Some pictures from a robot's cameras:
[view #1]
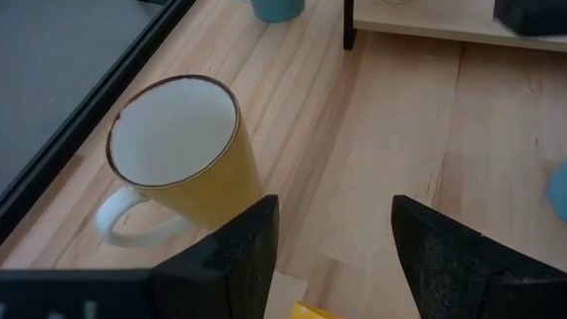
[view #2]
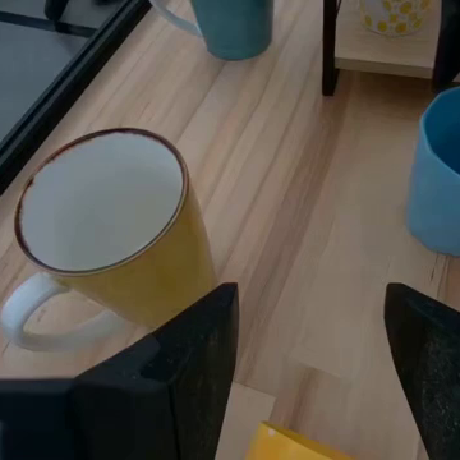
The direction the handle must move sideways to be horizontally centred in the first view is right.
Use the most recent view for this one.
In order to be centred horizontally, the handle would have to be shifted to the right.
